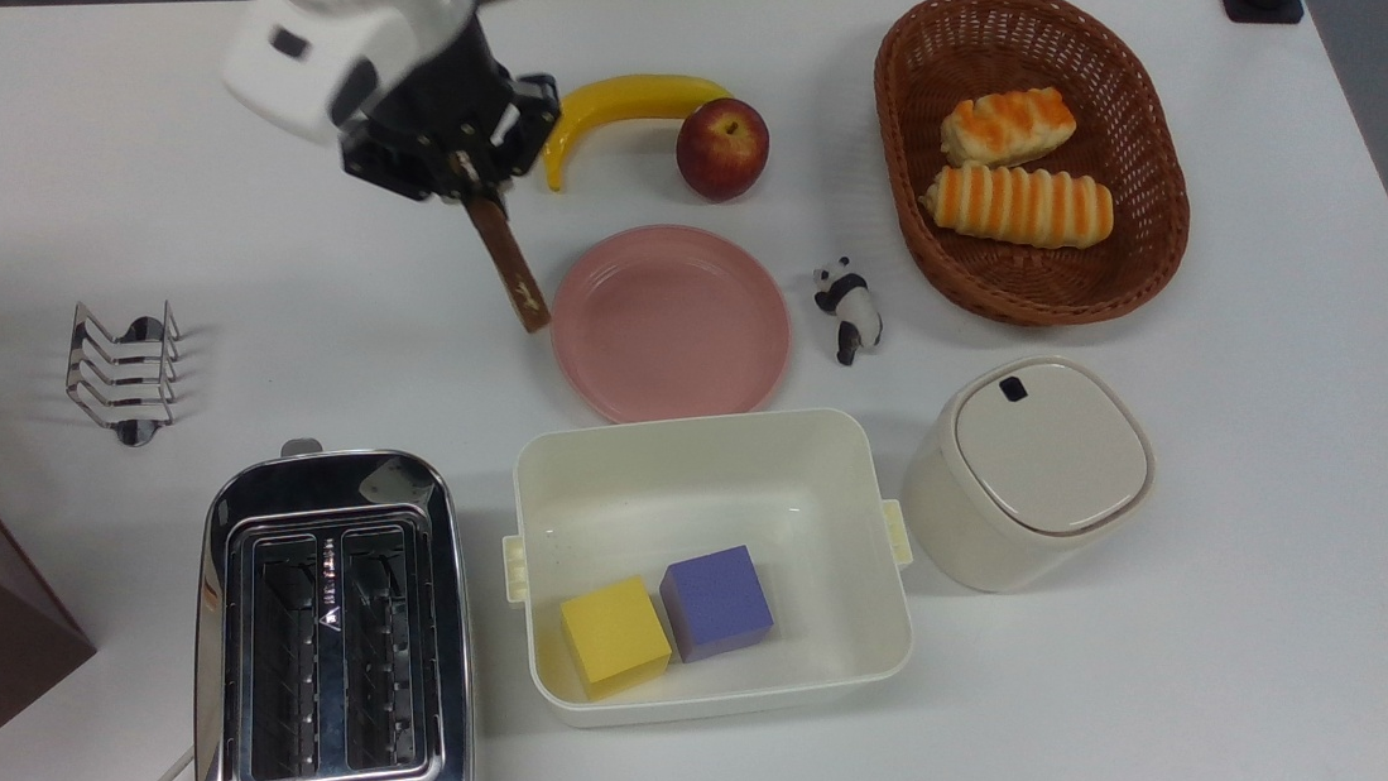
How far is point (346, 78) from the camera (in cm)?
51.0
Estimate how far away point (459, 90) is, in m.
0.573
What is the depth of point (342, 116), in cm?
52.2
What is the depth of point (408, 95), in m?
0.564
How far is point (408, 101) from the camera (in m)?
0.568
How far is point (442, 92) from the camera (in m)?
0.567
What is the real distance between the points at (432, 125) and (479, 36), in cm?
5.1
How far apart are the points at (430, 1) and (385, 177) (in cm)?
15.8
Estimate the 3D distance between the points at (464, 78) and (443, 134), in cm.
6.3
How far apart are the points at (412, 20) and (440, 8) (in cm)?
1.6
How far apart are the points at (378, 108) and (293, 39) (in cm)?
7.2
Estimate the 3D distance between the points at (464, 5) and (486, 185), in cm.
15.1
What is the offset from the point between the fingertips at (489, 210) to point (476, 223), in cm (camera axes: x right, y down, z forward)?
-0.7, 1.0, -0.9
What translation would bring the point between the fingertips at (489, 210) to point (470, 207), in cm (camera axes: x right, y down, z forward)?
-1.0, 0.3, -2.4
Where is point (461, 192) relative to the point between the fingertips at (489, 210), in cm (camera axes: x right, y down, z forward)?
-1.4, -0.3, -4.0
